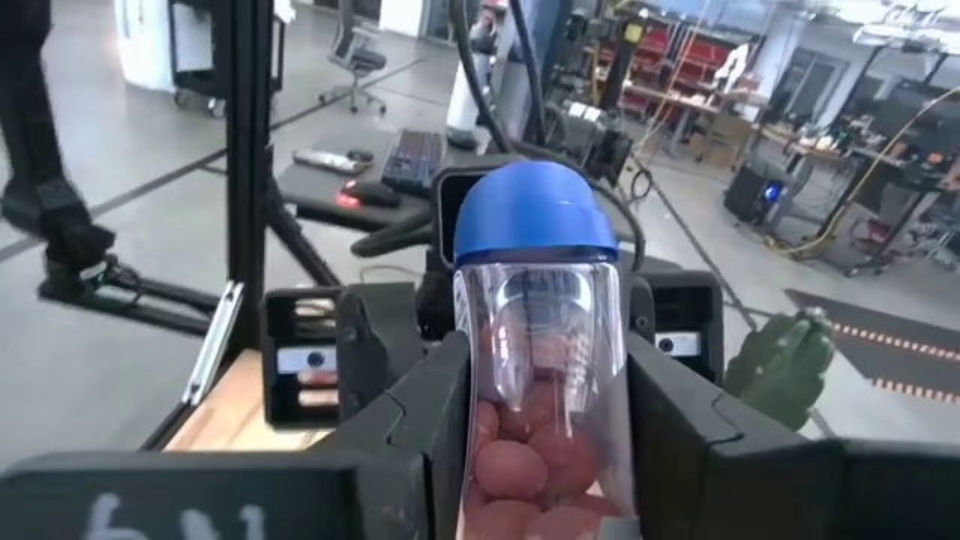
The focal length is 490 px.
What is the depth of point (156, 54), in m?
3.42
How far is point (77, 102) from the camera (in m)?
3.05
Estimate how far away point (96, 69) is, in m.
3.58
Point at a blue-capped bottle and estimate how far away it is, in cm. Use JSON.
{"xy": [548, 474], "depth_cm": 8.8}
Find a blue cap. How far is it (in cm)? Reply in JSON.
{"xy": [531, 209], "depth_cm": 9.4}
